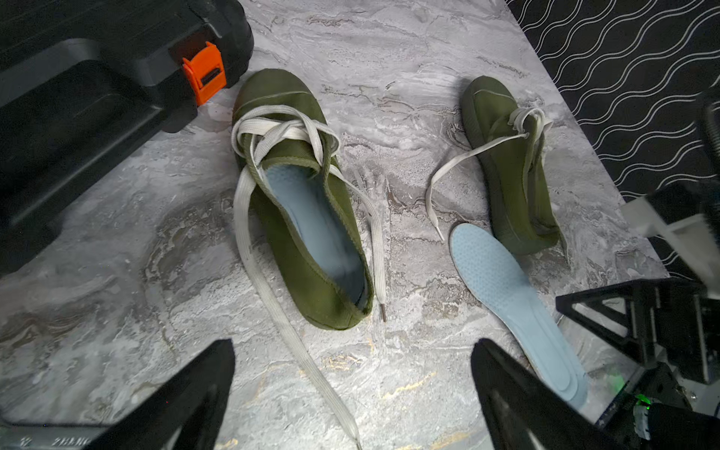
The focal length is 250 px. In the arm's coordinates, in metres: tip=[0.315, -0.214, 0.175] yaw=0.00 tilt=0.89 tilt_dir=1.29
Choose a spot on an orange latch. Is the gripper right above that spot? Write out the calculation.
Orange latch: at (205, 72)
Where the gripper would land: (297, 333)
Error right in the picture: about -0.108 m
Error up in the picture: about 0.209 m
Picture right, in the arm's axes = (cos(yaw), sin(yaw)) = (cos(0.00), sin(0.00)) = (1.000, 0.000)
Picture up, in the arm's axes = (-sin(yaw), cos(yaw)) = (0.000, 1.000)
Move = error right * picture right + error up * picture up = -0.108 * (1.000, 0.000) + 0.209 * (0.000, 1.000) = (-0.108, 0.209) m
Goal = tip + move = (0.315, -0.214) + (-0.108, 0.209) = (0.207, -0.005) m
Length of the move = sqrt((-0.108)^2 + 0.209^2) = 0.235 m
Lined up (within 0.02 m)? 0.235 >= 0.02, so no
